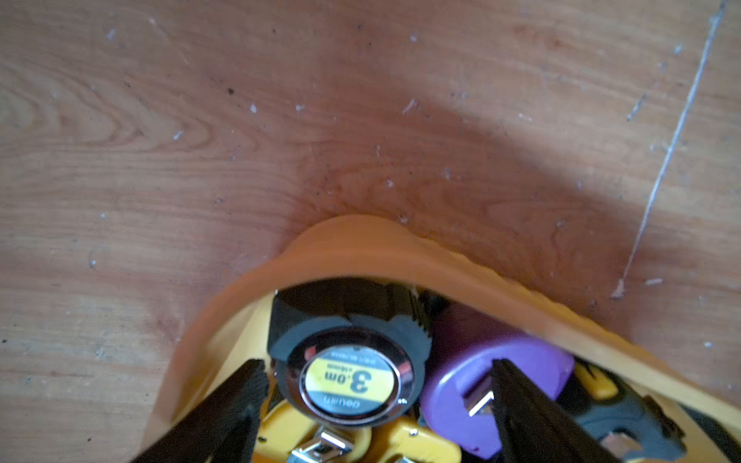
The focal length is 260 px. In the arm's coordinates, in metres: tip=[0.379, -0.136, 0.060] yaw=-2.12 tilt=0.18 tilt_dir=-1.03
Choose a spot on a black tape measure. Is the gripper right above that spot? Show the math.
Black tape measure: pixel (344, 321)
Spot straight below the gripper: (372, 367)
Offset right in the picture ~ -0.010 m
Offset up in the picture ~ 0.020 m
Picture right, in the arm's axes = (cos(yaw), sin(yaw)) = (cos(-2.12), sin(-2.12)) = (-0.522, -0.853)
Picture up, in the arm's axes = (-sin(yaw), cos(yaw)) = (0.853, -0.522)
Move = offset right * picture right + offset up * picture up = -0.010 * (-0.522, -0.853) + 0.020 * (0.853, -0.522) = (0.022, -0.002) m
New position = tip + move = (0.379, -0.136) + (0.022, -0.002) = (0.401, -0.138) m
Distance to move = sqrt(0.022**2 + (-0.002)**2) = 0.022 m
Lined up (within 0.02 m)? 0.022 >= 0.02, so no
